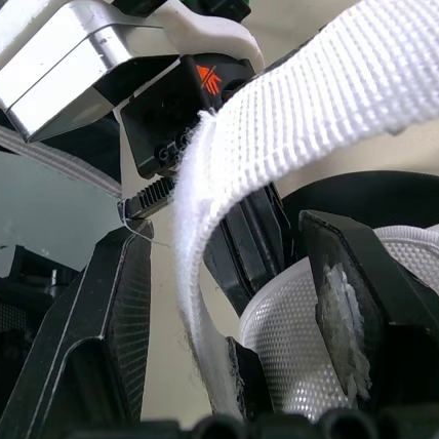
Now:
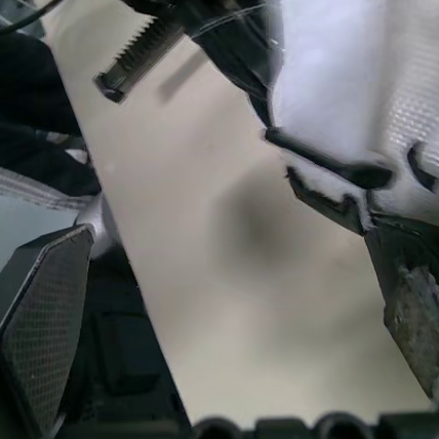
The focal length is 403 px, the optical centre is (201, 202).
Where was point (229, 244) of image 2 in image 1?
hidden
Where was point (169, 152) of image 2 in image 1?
hidden
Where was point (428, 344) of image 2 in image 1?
on the gripper
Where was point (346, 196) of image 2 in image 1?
on the gripper
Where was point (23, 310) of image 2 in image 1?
on the gripper
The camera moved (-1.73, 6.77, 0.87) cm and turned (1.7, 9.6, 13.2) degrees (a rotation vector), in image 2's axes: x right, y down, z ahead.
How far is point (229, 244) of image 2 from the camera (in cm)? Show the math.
Match in image 1: hidden, so can't triangulate
Estimated depth ~ 17.0 cm
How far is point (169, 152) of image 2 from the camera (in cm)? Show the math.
Match in image 1: hidden, so can't triangulate
Estimated depth ~ 20.8 cm
